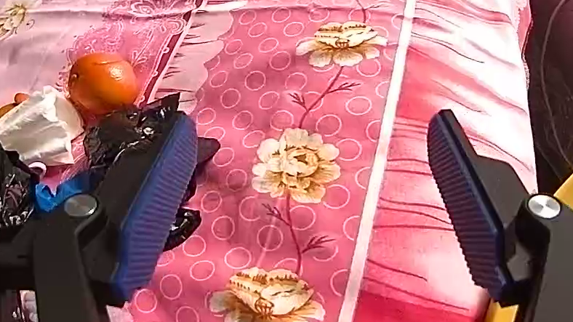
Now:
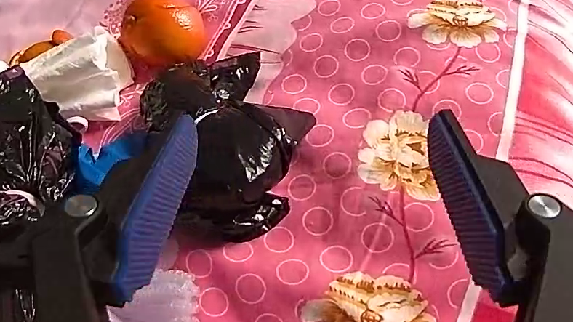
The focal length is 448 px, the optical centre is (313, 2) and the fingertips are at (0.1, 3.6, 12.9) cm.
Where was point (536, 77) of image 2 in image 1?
[417, 84]
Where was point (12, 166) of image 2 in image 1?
out of view
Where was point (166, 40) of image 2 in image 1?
[103, 92]
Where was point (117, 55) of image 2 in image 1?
[66, 109]
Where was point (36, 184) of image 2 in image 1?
[1, 214]
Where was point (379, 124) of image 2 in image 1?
[270, 142]
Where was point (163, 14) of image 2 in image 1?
[98, 70]
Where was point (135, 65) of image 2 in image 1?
[84, 116]
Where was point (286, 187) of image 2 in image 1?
[199, 202]
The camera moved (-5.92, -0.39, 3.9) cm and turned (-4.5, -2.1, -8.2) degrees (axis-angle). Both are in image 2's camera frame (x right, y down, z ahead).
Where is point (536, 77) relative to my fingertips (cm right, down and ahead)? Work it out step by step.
Match in image 1: (417, 84)
Lens distortion: too large to triangulate
Depth ≈ 23.0 cm
Right of the camera ≈ 12.7 cm
Down from the camera ≈ 4.3 cm
Offset = (right, down, depth) - fingertips = (12.7, 4.3, 23.0) - (0.1, 3.6, 12.9) = (12.6, 0.7, 10.1) cm
Would closing now pinch that exact spot? no
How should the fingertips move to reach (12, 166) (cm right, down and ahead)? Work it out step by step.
Match in image 1: out of view, so can't triangulate
Depth ≈ 16.6 cm
Right of the camera ≈ -14.2 cm
Down from the camera ≈ 7.8 cm
Offset = (right, down, depth) - fingertips = (-14.2, 7.8, 16.6) - (0.1, 3.6, 12.9) = (-14.3, 4.2, 3.7) cm
Would closing now pinch that exact spot? no
